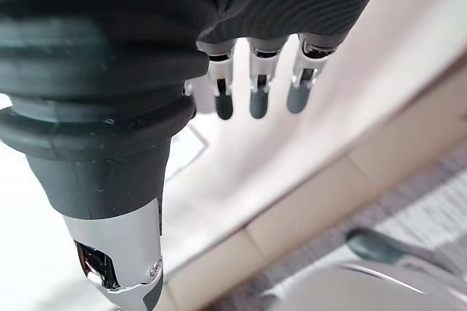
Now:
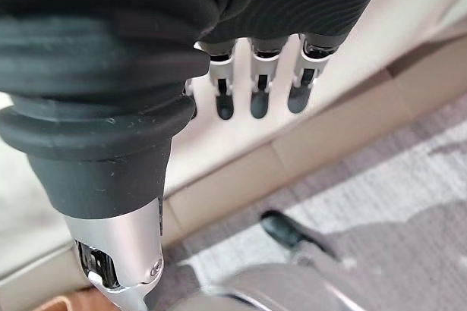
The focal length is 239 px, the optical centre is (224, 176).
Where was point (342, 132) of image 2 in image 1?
[433, 128]
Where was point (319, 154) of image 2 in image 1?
[409, 157]
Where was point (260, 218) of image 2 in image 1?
[346, 239]
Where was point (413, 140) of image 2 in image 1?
out of view
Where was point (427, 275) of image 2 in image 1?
out of view
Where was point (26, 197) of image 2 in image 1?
hidden
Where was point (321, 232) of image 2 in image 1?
[428, 248]
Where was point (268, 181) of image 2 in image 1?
[352, 196]
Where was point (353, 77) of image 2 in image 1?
[433, 67]
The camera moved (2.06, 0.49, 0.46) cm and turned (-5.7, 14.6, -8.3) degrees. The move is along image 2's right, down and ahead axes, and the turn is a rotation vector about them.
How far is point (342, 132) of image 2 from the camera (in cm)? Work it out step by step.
Same point in image 1: (433, 128)
Lens distortion: small
Without the rotation = (433, 128) rotated by (5.7, -14.6, 8.3) degrees = (351, 135)
Parallax in x = 351 - 342 = 9 px, too small to triangulate
Depth: about 43.9 cm
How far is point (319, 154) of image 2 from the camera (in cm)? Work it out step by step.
Same point in image 1: (409, 157)
Lens distortion: small
Without the rotation = (409, 157) rotated by (5.7, -14.6, 8.3) degrees = (329, 157)
Parallax in x = 329 - 319 = 10 px
Pixels from centre = 329 - 224 = 105 px
Depth = (focal length * move right - pixels from centre * move ahead) / parallax = (239 * 2.06 - 105 * 0.46) / 10 = (492.34 - 48.3) / 10 = 444.04 / 10 = 44.4 cm
